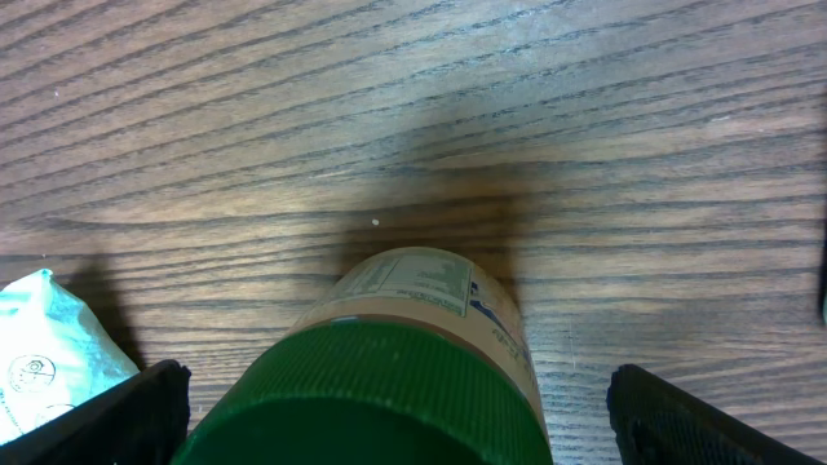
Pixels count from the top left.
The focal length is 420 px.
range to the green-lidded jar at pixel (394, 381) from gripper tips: 3.8 centimetres
